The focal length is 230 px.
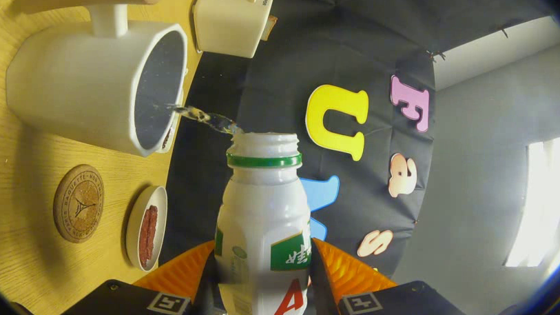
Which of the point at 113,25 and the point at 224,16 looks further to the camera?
the point at 224,16

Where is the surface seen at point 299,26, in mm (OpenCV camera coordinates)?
(110, -784, 995)

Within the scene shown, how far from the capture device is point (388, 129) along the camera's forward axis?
112.6cm

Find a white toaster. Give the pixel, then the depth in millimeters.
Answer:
(230, 19), 424 millimeters

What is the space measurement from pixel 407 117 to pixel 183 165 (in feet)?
4.089

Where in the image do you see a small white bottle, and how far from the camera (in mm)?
(263, 227), 100 mm

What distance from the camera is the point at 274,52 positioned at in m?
0.937

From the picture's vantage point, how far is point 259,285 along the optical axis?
0.323 feet

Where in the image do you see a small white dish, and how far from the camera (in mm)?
(147, 227), 344 mm

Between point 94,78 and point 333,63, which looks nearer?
point 94,78

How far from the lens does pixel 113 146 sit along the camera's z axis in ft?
0.286

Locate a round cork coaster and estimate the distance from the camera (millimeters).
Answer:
[78, 203], 160 millimeters

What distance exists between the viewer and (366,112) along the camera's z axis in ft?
3.558

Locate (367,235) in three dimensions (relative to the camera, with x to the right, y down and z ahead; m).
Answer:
(0.442, 0.448, 1.016)

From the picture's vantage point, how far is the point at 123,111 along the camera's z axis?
0.073 m

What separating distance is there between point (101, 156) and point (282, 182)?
0.805ft

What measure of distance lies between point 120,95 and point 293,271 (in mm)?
124

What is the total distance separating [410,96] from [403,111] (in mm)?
175

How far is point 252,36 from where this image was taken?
1.637ft

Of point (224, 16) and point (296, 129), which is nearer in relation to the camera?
point (224, 16)

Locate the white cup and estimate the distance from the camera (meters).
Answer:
[90, 85], 0.065 meters

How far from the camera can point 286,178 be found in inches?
4.26
